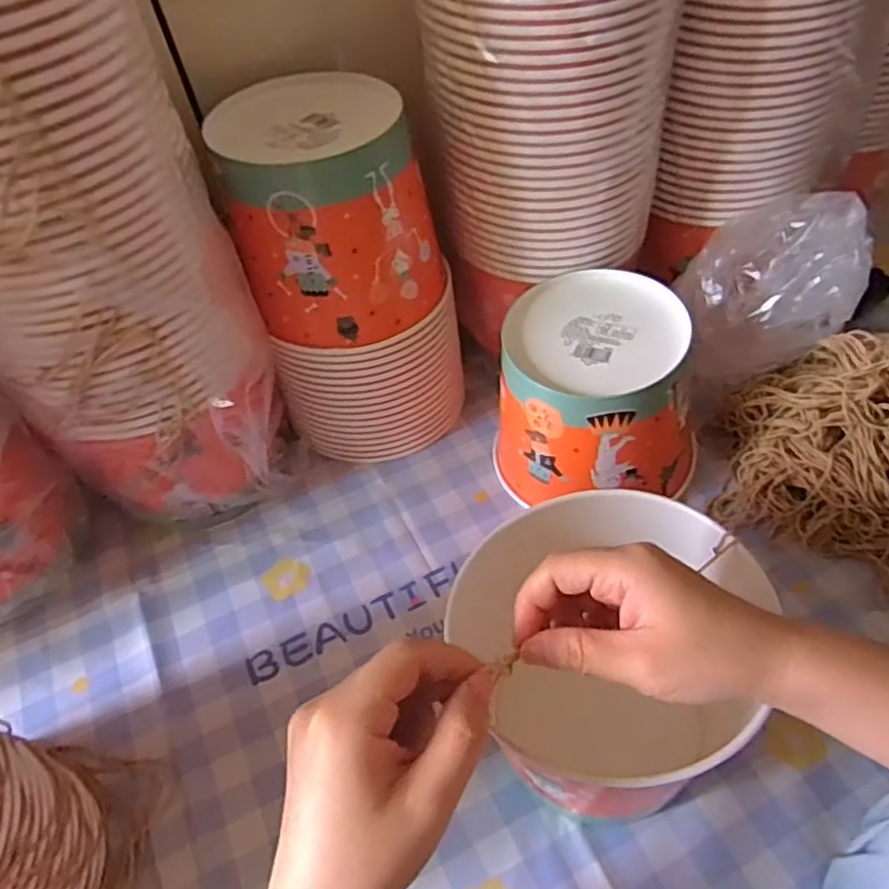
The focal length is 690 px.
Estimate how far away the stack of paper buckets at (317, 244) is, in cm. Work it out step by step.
Endpoints: (291, 76), (401, 458)
True span ≈ 31.0 cm
Span in the image = √((401 − 291)² + (458 − 76)²) = 398 px
Distance = focal length × true span ÷ span in the image = 690 × 31.0 ÷ 398 = 53.7 cm
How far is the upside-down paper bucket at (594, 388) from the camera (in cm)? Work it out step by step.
Endpoints: (596, 270), (596, 490)
True span ≈ 16.9 cm
Span in the image = 490 − 270 = 220 px
Distance = focal length × true span ÷ span in the image = 690 × 16.9 ÷ 220 = 53.0 cm
